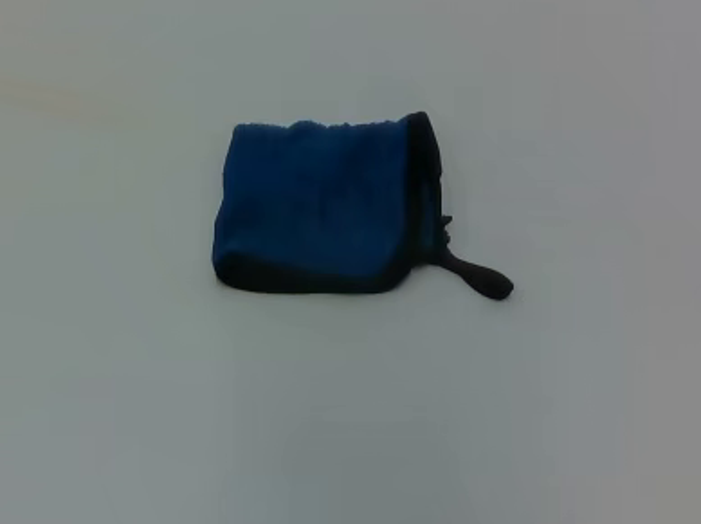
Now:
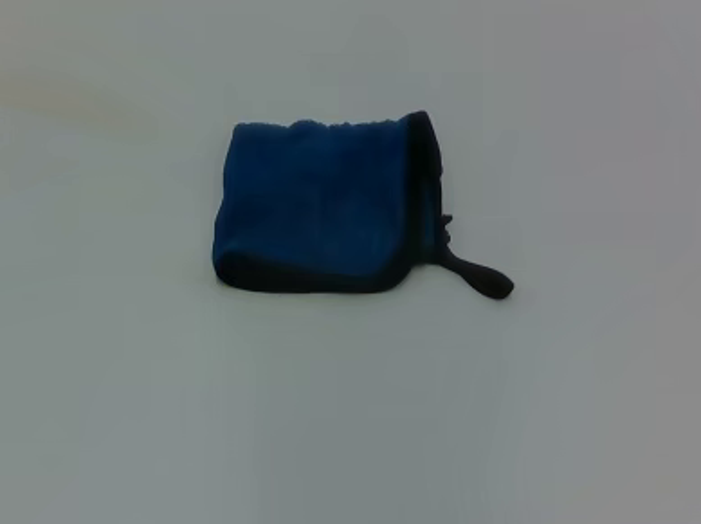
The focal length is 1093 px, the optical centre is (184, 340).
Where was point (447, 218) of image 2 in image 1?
[447, 219]
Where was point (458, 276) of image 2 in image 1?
[458, 276]
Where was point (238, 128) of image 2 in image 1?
[238, 129]
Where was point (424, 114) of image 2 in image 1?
[423, 115]
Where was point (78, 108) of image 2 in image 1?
[78, 109]
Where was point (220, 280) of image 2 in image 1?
[219, 280]
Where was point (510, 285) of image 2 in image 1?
[510, 286]
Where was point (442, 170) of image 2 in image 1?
[442, 170]
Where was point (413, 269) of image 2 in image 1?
[413, 269]
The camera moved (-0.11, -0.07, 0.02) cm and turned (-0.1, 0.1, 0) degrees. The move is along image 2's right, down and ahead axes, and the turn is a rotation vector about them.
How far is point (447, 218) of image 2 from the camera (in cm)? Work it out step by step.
Same point in image 1: (447, 219)
Lens distortion: small
Without the rotation = (447, 219) rotated by (0.1, -0.1, 0) degrees = (445, 217)
Disparity in x = 445 - 447 = -2 px, too small to triangulate
Estimated depth ≈ 58.9 cm
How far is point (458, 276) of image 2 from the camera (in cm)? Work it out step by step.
Same point in image 1: (458, 276)
Lens distortion: small
Without the rotation = (458, 276) rotated by (0.1, -0.1, 0) degrees = (456, 274)
Disparity in x = 456 - 458 = -2 px, too small to triangulate
Estimated depth ≈ 57.1 cm
